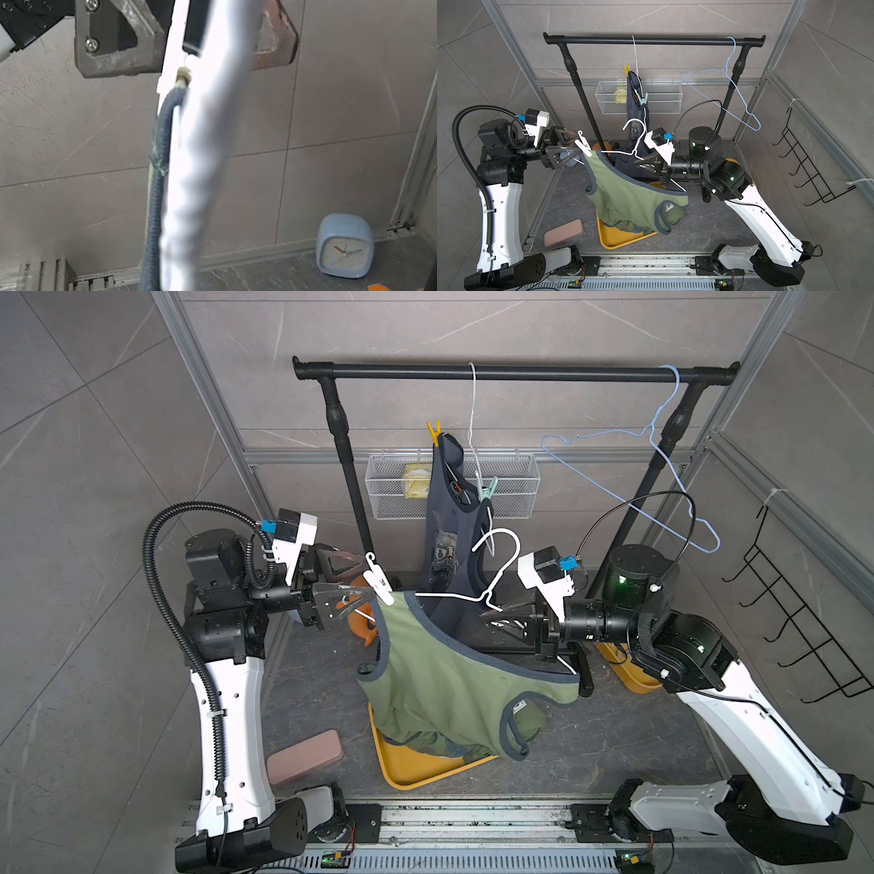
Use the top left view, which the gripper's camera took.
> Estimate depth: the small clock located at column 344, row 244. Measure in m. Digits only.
0.737
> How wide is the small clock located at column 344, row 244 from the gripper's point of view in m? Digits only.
0.095
